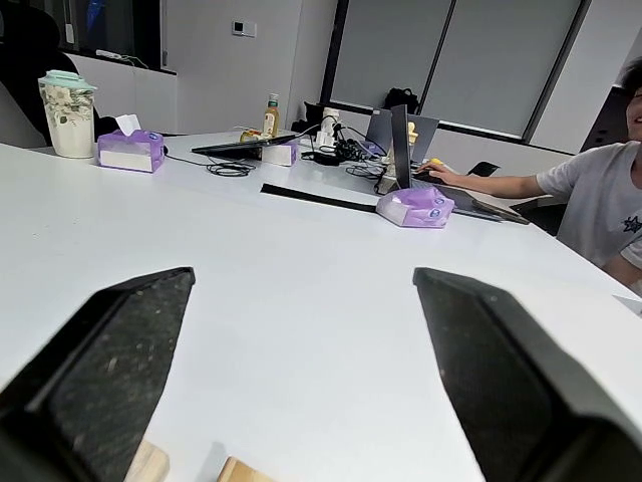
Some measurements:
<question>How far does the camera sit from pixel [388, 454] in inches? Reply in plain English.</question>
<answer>The distance between the lens and pixel [388, 454] is 7.1 inches.</answer>
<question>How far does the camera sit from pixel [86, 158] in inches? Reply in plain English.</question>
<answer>The distance between the lens and pixel [86, 158] is 23.6 inches.</answer>
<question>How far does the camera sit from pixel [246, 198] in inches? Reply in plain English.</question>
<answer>The distance between the lens and pixel [246, 198] is 22.1 inches.</answer>
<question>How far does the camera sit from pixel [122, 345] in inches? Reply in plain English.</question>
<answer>The distance between the lens and pixel [122, 345] is 2.6 inches.</answer>
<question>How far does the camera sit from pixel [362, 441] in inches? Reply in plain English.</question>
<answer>The distance between the lens and pixel [362, 441] is 7.3 inches.</answer>
